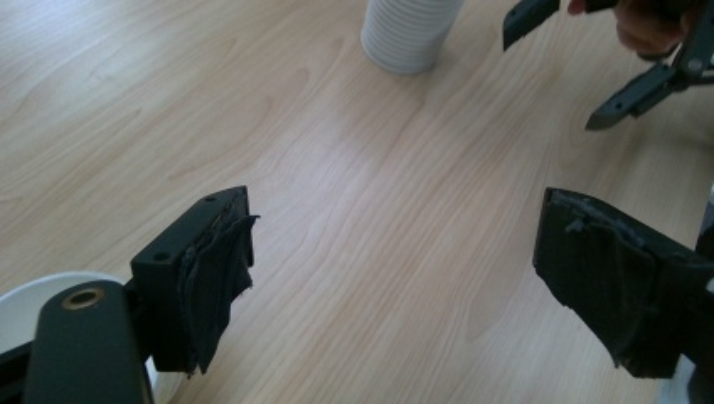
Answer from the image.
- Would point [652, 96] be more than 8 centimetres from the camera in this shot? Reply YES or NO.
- YES
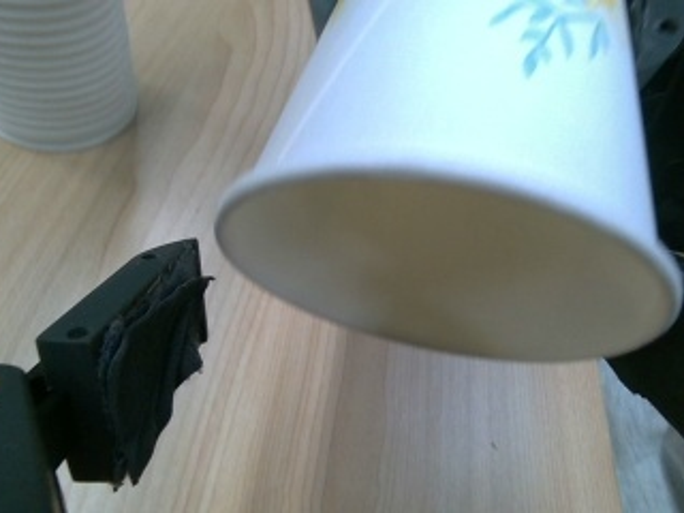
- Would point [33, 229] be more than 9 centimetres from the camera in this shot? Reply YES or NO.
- YES
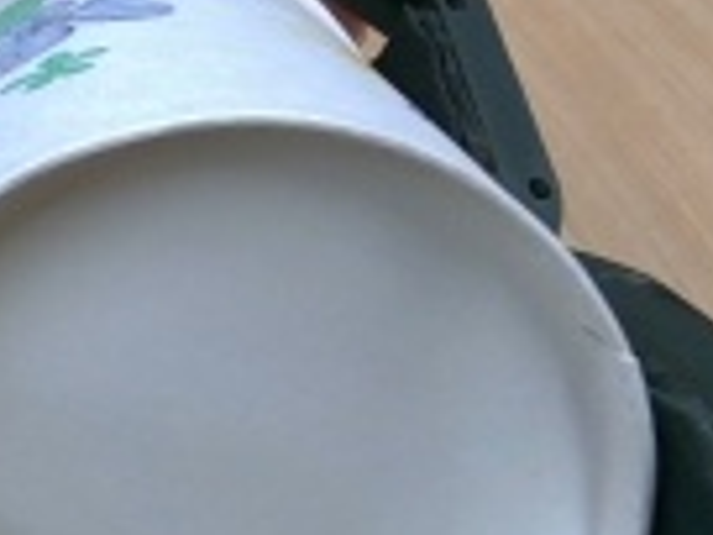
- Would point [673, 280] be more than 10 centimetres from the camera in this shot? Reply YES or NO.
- YES
